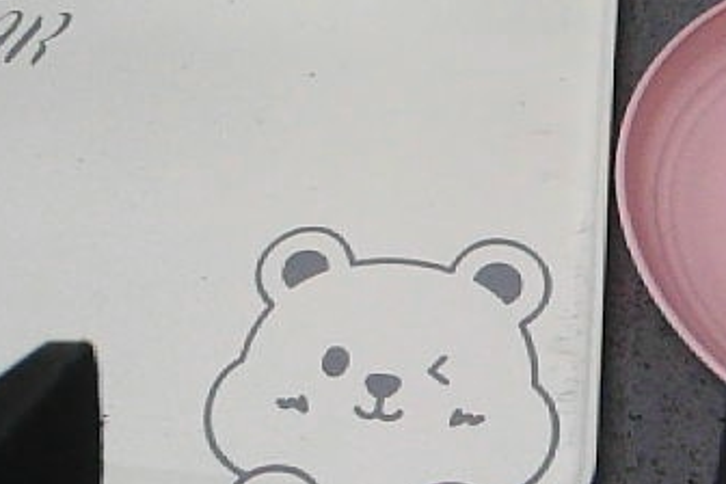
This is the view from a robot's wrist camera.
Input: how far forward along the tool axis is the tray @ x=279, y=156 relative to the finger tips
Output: 28.7 centimeters
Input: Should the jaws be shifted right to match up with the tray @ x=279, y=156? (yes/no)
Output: no
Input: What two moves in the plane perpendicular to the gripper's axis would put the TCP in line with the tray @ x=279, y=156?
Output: 5.0 centimeters left, then 7.7 centimeters down
